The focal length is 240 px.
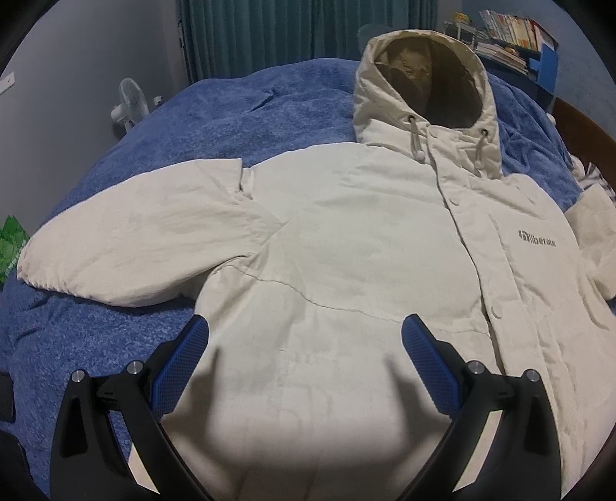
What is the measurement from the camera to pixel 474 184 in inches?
10.46

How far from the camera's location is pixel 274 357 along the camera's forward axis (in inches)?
5.37

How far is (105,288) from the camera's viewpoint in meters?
0.161

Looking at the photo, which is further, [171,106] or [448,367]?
[171,106]

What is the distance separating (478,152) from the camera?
262 millimetres

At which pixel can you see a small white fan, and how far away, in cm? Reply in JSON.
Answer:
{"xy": [128, 103], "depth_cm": 99.6}

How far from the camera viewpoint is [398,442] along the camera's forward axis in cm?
9.0

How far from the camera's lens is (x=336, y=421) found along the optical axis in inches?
4.16

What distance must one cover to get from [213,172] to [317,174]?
0.127 metres

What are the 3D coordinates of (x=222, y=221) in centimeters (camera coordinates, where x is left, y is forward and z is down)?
(7.4, 19.9, -2.8)

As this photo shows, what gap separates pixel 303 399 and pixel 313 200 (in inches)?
7.21

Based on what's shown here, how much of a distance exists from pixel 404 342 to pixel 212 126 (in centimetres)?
44.2

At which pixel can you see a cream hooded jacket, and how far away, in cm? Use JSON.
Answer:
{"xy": [366, 239], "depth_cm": 21.0}

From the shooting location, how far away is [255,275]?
0.175 metres

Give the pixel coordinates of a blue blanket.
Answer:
[216,115]

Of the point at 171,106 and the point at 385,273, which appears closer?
the point at 385,273

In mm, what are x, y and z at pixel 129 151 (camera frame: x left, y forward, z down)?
(396, 386, -226)

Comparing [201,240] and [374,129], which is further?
[374,129]

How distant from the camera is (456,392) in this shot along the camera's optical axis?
5.7 centimetres

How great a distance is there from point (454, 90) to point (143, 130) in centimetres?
74.9
